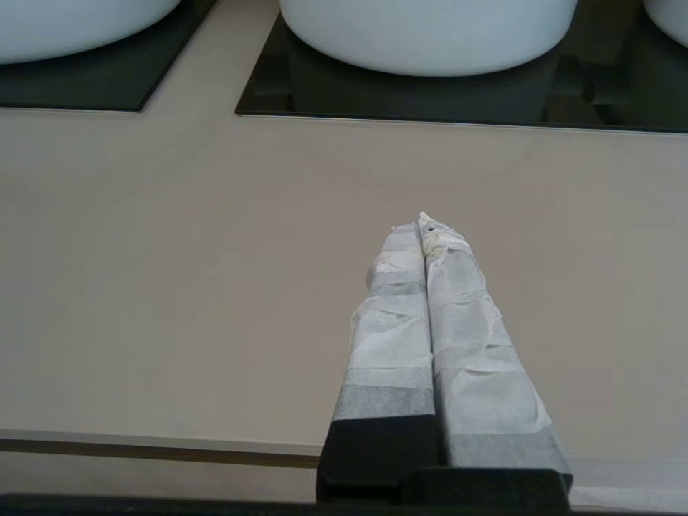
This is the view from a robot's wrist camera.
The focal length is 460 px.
Can you tell me whether the point at (137, 42) or the beige counter at (139, 272) is closer to the camera? the beige counter at (139, 272)
Tell me: the point at (294, 134) or the point at (594, 389), which is nearer the camera? the point at (594, 389)
Looking at this photo, what's the depth of the point at (567, 94) in millimetres? 386 mm
Report the point-to-point distance between the beige counter at (139, 272) and the point at (502, 52). (in millimetres) 339 mm
Find the distance between the point at (534, 112) and the camera. (in millimetres) 371 mm
